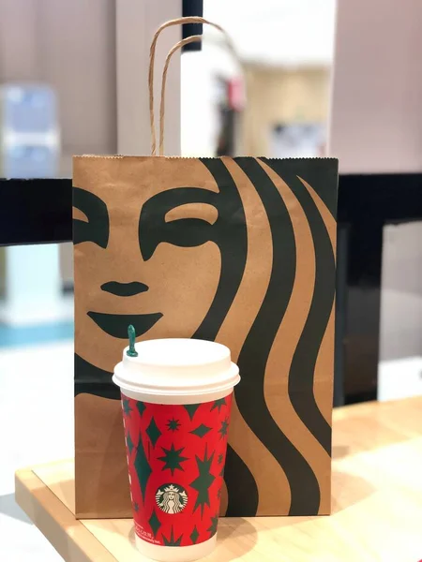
The actual length of the white plastic cup lid at 176,368 is close to 0.09m.
In reality, the brown paper bag at 212,291 is 0.21m wide.
Tip to tip, the brown paper bag at 212,291 measures about 0.40m.
From the lens, the brown paper bag at 212,291 is about 0.83m away.
